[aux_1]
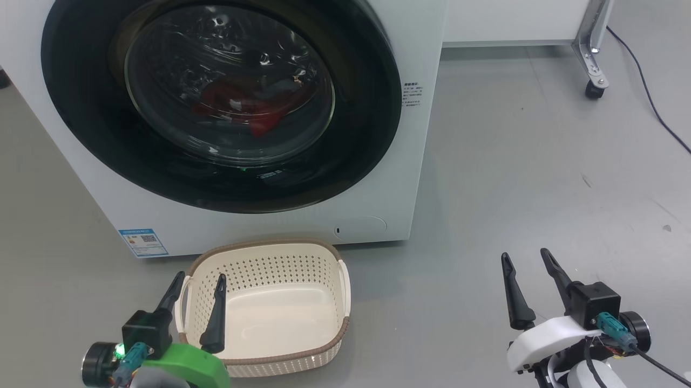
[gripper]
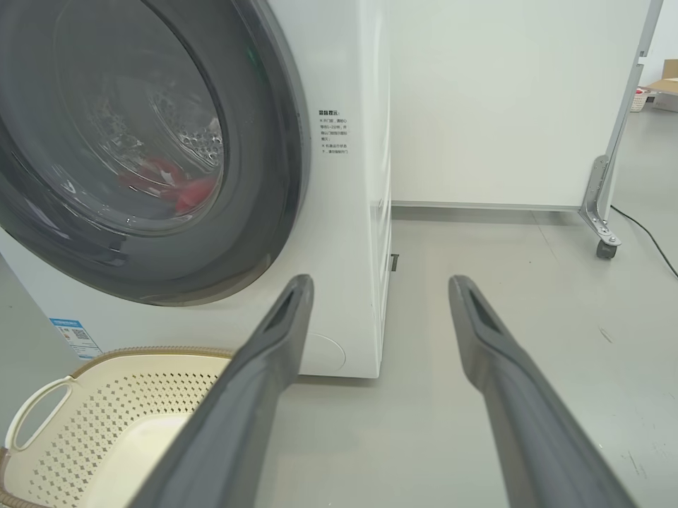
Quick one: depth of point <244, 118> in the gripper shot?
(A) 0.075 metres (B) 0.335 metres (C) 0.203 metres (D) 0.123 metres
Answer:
(B) 0.335 metres
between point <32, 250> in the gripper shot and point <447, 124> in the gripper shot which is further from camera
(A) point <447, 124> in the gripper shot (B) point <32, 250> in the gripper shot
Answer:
(A) point <447, 124> in the gripper shot
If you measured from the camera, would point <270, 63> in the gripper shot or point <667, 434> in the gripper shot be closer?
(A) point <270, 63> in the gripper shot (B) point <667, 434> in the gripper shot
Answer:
(A) point <270, 63> in the gripper shot
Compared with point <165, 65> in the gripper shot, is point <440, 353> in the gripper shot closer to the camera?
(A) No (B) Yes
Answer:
(A) No
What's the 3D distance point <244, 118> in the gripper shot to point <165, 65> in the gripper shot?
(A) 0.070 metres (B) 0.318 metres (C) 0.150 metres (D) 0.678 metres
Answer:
(C) 0.150 metres
